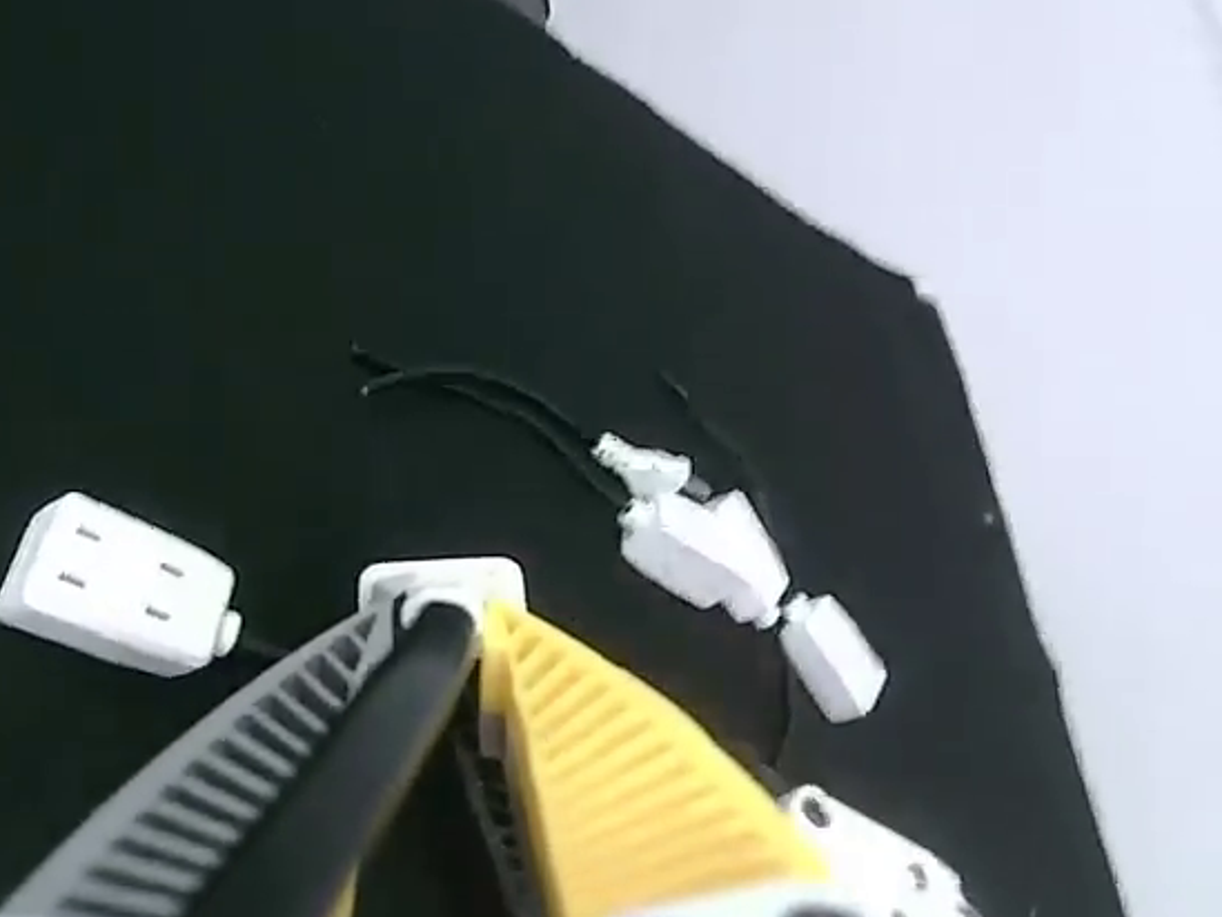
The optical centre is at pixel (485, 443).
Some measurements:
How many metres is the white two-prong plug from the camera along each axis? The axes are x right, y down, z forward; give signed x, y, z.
-0.006, 0.018, 0.131
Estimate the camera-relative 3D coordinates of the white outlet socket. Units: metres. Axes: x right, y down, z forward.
-0.090, 0.033, 0.247
